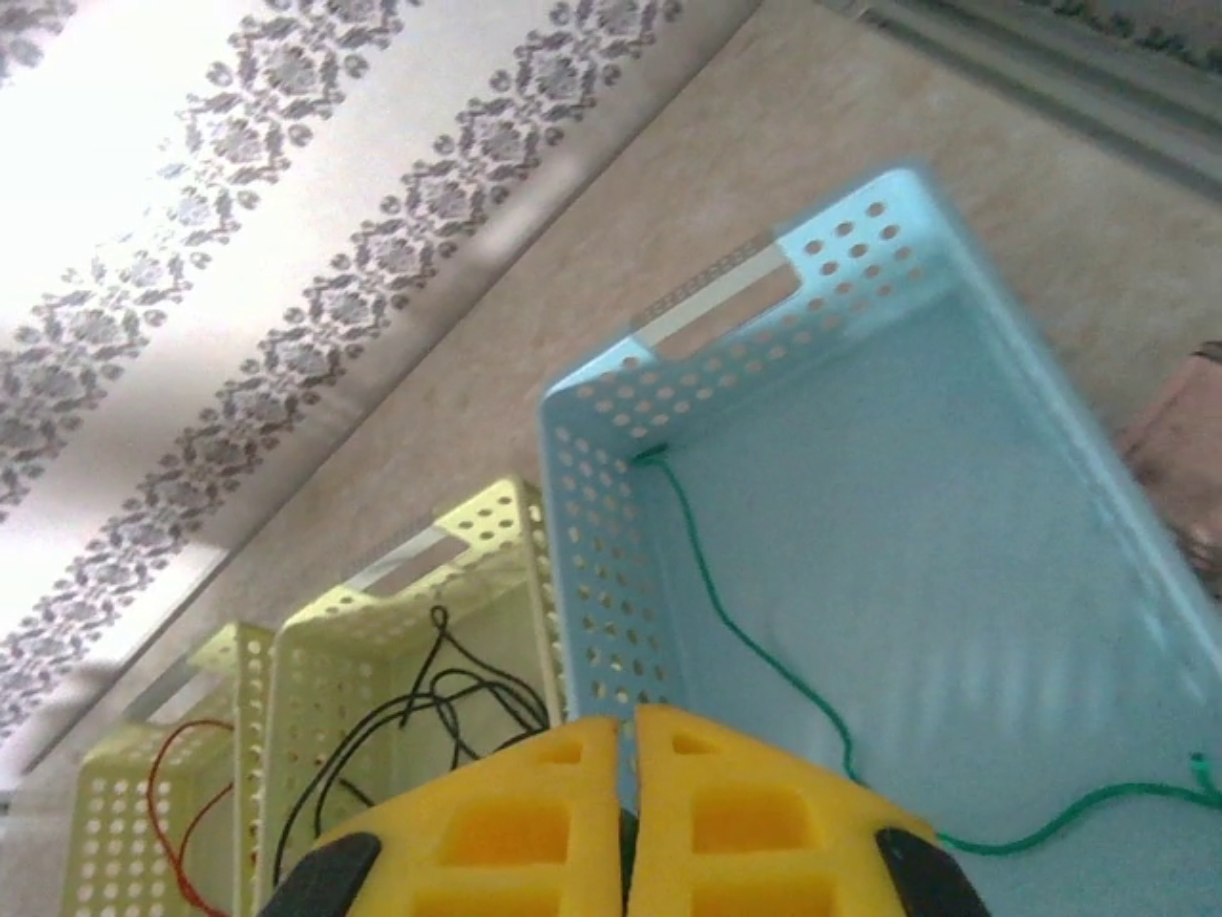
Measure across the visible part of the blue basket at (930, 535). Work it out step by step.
Physical span ≈ 25.7 cm
Opposite edges: (662, 301), (1007, 837)
Span in the image = sqrt((1007 - 662)^2 + (837 - 301)^2) = 637 px
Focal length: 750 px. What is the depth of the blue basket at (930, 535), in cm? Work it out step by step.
Depth = focal length * physical span / span in the image = 750 * 25.7 / 637 = 30.3 cm
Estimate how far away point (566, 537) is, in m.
0.347
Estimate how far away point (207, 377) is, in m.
0.599
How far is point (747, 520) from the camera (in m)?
0.379
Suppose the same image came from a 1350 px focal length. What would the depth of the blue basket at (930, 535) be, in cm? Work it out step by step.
Depth = focal length * physical span / span in the image = 1350 * 25.7 / 637 = 54.5 cm
